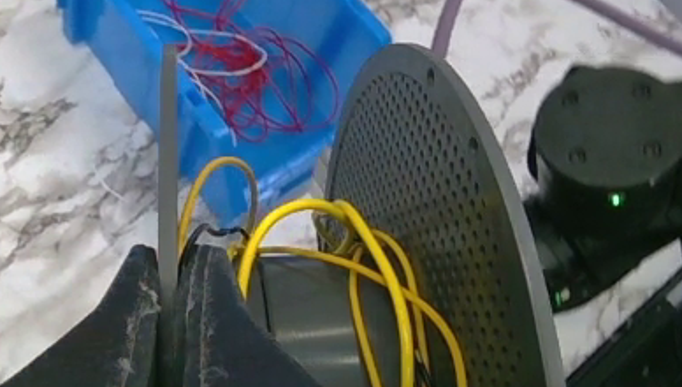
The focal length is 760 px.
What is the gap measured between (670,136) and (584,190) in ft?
0.13

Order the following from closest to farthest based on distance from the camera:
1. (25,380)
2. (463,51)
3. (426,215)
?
(25,380), (426,215), (463,51)

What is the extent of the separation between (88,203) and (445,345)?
1.355 ft

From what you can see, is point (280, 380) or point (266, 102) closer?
point (280, 380)

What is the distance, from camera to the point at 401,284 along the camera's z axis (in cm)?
18.5

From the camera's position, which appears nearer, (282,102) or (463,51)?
(282,102)

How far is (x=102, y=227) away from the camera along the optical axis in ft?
1.72

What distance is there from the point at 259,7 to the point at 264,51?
3.5 centimetres

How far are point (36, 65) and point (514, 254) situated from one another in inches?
19.62

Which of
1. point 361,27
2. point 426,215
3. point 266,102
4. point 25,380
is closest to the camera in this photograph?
point 25,380

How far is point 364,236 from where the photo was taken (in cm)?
19.3

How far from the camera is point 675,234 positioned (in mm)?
382

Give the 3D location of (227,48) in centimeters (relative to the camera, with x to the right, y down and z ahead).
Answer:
(-9.1, -11.6, 60.0)

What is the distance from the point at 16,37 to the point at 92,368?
541mm

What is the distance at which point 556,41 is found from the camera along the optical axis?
737 mm

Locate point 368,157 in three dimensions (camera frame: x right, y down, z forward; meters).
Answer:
(0.007, -0.010, 0.213)

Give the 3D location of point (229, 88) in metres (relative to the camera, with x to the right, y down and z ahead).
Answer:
(-0.088, -0.082, 0.591)

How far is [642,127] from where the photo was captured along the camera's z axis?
32.6 cm

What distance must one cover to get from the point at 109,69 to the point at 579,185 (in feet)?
1.22

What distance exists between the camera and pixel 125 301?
107 millimetres

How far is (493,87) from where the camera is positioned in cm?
69.1

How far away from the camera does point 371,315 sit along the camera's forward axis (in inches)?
7.26

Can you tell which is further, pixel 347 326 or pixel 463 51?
pixel 463 51
